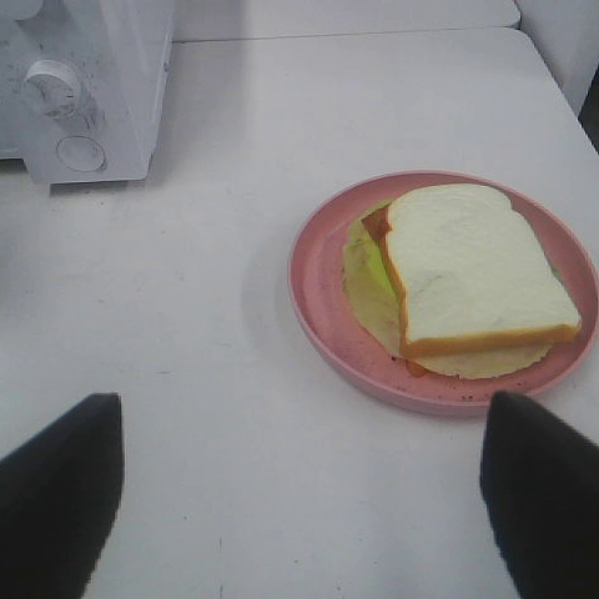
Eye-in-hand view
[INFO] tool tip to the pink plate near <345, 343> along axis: 0.28 meters
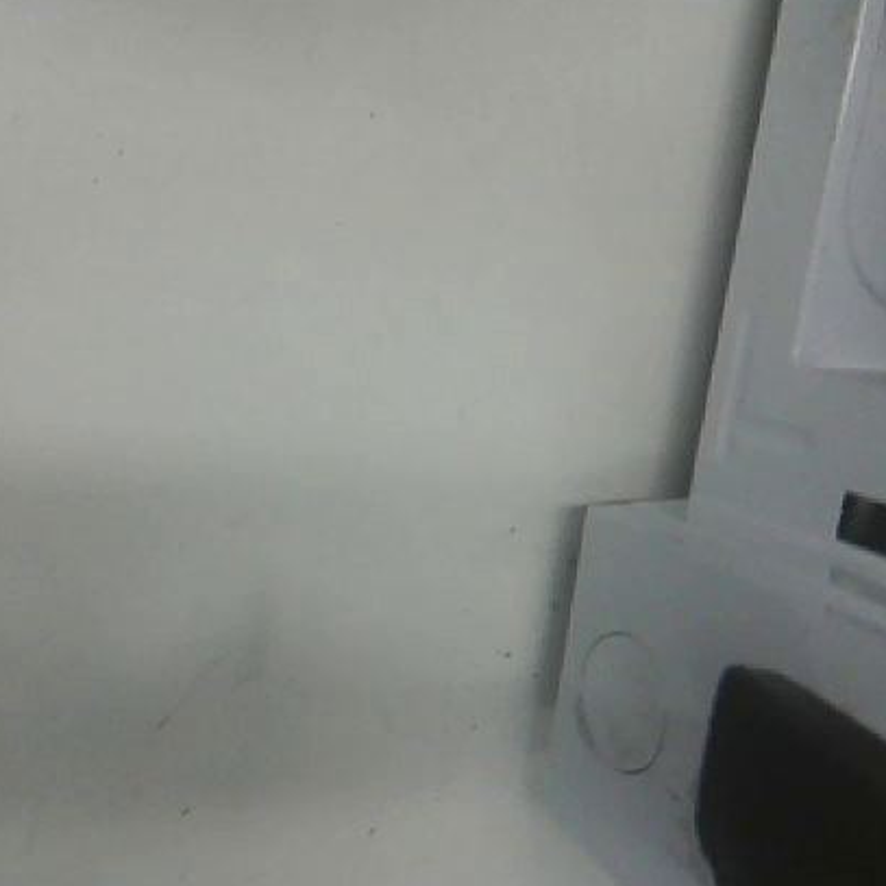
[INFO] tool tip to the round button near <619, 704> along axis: 0.15 meters
